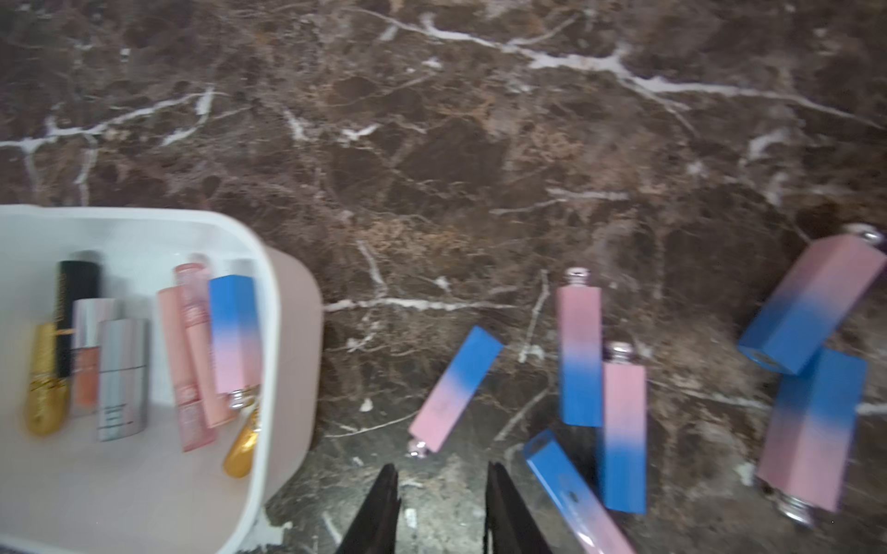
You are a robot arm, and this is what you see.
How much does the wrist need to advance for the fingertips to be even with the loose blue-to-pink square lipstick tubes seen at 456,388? 6.9 cm
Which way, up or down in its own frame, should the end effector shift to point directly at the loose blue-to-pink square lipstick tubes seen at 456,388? down
